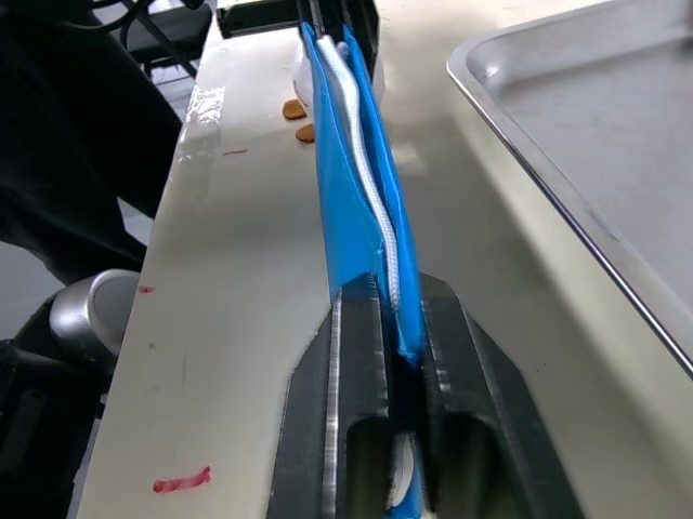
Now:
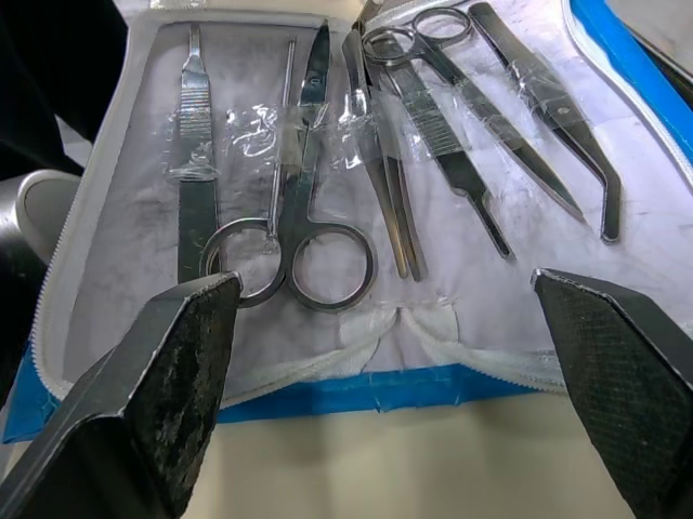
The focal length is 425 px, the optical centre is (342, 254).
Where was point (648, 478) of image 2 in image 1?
on the gripper
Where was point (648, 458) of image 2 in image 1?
on the gripper
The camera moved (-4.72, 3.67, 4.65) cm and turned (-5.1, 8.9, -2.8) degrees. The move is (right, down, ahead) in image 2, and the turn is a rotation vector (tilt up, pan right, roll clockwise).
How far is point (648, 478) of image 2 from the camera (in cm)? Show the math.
Same point in image 1: it moves with the camera, so can't triangulate
Depth by eye: about 6.4 cm
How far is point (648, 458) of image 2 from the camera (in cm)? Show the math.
Same point in image 1: it moves with the camera, so can't triangulate
Depth by eye: about 6.3 cm
